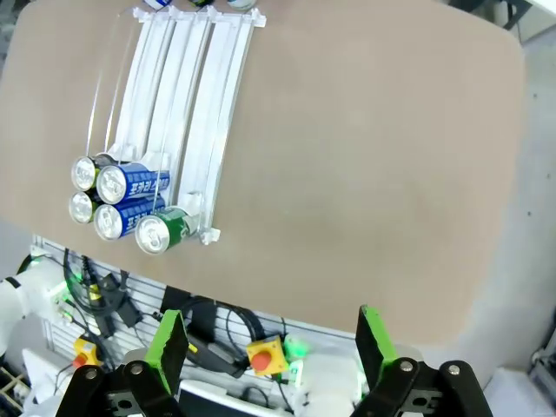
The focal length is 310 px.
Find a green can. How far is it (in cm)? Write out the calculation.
Pixel: (165, 229)
Edge pixels: (159, 212), (175, 244)
Size in the image = sqrt((175 - 159)^2 + (244 - 212)^2) = 36 px
Physical size: about 4.6 cm
Depth = focal length * physical size / size in the image = 310 * 4.6 / 36 = 39.6 cm
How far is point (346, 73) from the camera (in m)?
0.442
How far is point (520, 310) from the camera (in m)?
1.379
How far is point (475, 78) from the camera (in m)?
0.411
